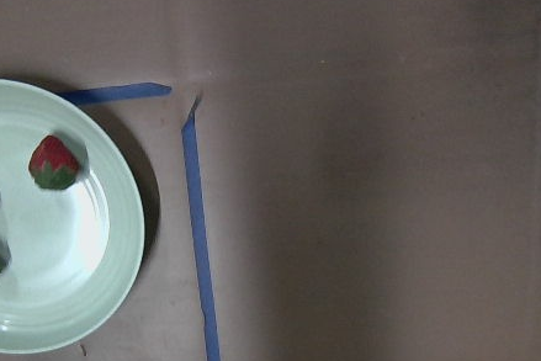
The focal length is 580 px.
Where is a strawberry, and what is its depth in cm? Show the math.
Pixel: (54, 166)
Edges: (35, 149), (70, 184)
Apparent size = sqrt((70 - 35)**2 + (184 - 149)**2) = 49 px
Actual size ~ 3.3 cm
Distance from the camera = focal length * actual size / apparent size = 580 * 3.3 / 49 = 39.1 cm
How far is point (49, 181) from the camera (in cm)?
40.1
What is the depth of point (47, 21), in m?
0.387
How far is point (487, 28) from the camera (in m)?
0.378
